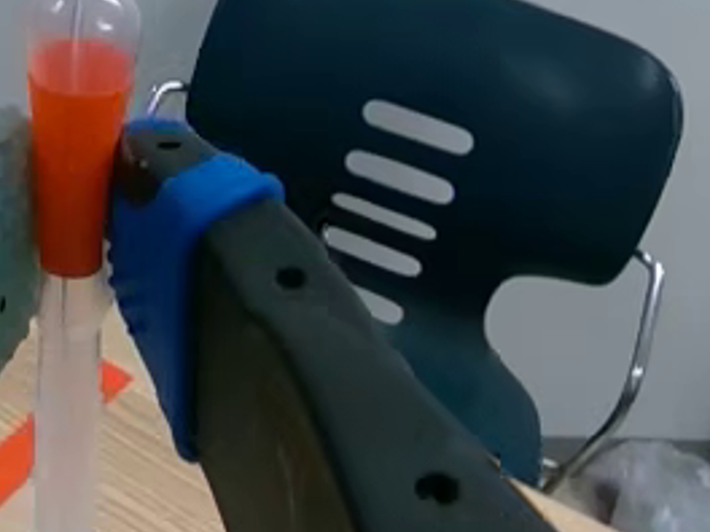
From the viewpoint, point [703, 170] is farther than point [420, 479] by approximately 54.7 inches.
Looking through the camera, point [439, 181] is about 42.0 inches away.
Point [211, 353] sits 3.7 inches from the camera.
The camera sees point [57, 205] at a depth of 4.5 inches.
